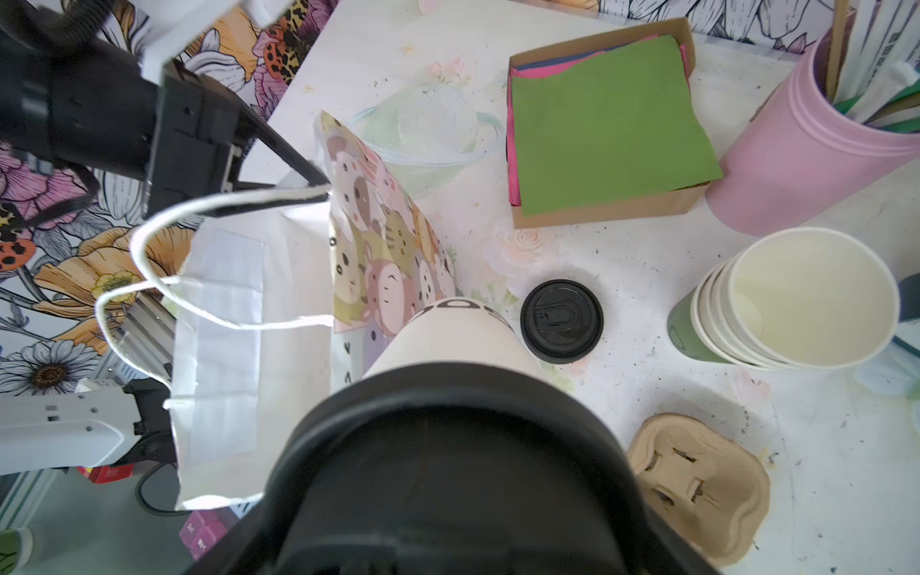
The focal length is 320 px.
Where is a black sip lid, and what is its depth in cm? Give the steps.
Location: (560, 312)
Endpoints: (521, 321), (603, 321)
Size in the image = 603 - 521 = 82 px
Physical size ≈ 8.6 cm
Distance = focal length · physical size / size in the image = 320 · 8.6 / 82 = 33.6 cm
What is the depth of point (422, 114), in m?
0.51
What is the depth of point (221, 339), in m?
0.23
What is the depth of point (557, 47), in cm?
41.6
